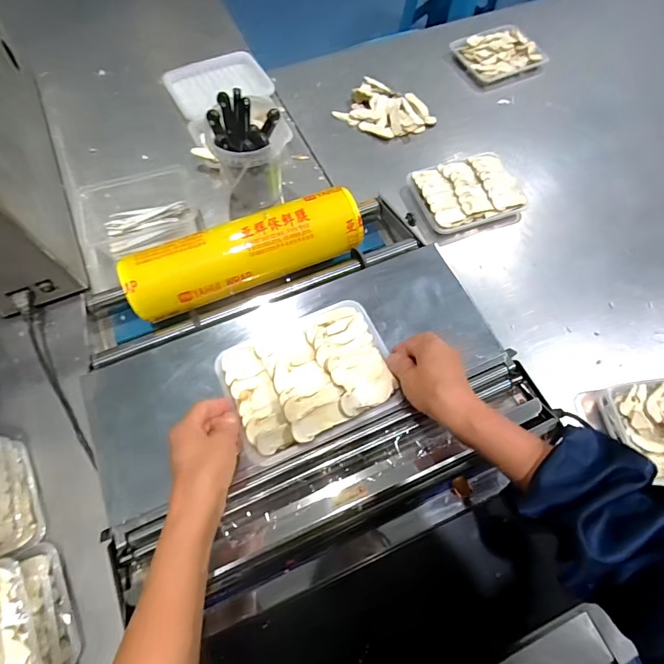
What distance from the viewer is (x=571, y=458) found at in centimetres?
31.2

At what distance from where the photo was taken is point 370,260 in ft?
1.85

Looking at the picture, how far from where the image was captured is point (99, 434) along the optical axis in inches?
17.07

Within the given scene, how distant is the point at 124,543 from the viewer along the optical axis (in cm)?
38.1

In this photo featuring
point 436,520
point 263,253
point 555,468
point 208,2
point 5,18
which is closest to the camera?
point 555,468

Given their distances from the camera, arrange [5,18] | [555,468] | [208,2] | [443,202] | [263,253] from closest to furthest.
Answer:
[555,468]
[263,253]
[443,202]
[5,18]
[208,2]

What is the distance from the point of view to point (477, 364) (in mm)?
476

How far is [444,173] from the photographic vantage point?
0.70 meters

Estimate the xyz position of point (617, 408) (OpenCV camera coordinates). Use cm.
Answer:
(38.1, 10.2, 54.2)

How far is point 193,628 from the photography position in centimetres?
29.8

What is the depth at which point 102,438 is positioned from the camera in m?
0.43

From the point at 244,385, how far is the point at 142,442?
0.12m

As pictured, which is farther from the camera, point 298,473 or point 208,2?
point 208,2

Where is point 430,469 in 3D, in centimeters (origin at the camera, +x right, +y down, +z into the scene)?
(10.3, 14.4, 42.5)

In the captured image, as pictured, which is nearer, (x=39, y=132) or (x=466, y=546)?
(x=466, y=546)

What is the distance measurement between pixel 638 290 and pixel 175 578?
733 mm

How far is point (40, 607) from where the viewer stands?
1.378ft

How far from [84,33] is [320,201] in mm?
963

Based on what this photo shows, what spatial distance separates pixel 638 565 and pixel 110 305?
0.66 m

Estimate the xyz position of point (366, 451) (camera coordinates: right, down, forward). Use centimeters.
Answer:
(3.6, 12.5, 42.5)

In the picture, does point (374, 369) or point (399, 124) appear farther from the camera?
point (399, 124)

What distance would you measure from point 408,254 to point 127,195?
50.7cm

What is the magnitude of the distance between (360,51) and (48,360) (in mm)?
830
